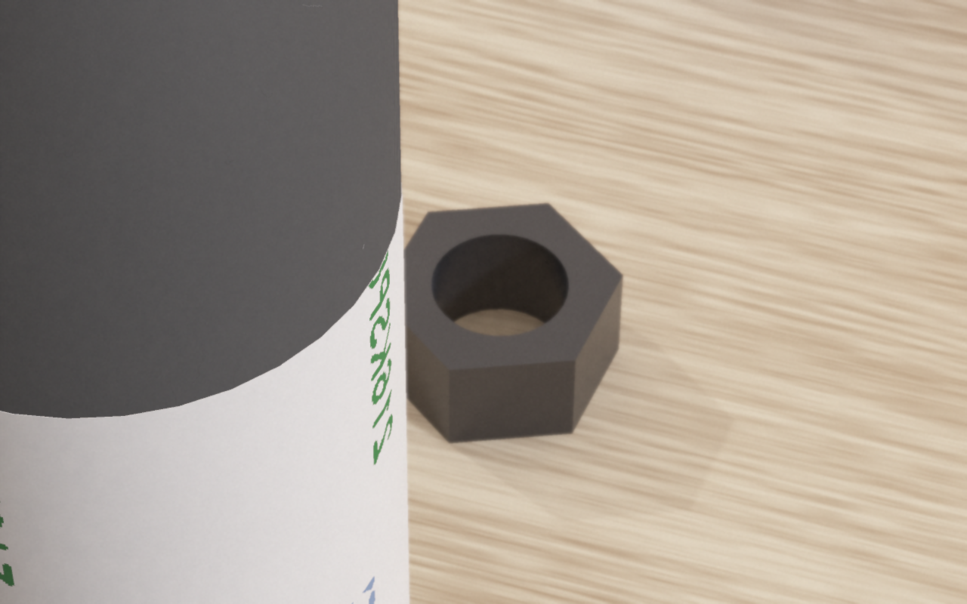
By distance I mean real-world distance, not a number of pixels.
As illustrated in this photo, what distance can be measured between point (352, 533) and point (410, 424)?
0.500ft

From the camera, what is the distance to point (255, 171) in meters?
0.353

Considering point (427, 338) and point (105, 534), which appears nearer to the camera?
point (105, 534)

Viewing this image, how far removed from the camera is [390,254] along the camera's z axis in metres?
0.394

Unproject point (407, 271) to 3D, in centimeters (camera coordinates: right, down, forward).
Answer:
(-1.4, -0.5, 56.6)

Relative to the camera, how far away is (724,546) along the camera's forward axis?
0.550 metres

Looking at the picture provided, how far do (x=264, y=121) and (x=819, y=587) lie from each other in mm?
221

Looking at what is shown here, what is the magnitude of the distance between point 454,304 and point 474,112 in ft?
0.183

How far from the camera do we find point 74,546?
39.2 centimetres

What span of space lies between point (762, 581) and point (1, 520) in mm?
190

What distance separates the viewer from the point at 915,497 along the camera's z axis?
55.8cm

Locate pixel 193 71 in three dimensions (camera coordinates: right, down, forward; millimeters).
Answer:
(-32, -25, 344)

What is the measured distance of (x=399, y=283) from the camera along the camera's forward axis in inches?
15.91

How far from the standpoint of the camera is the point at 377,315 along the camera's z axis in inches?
15.54

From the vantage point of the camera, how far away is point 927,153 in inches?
24.23

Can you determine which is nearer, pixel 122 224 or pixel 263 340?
pixel 122 224

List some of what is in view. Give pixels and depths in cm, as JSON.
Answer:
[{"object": "nut", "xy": [516, 278], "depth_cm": 58.0}]

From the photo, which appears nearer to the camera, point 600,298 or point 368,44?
point 368,44
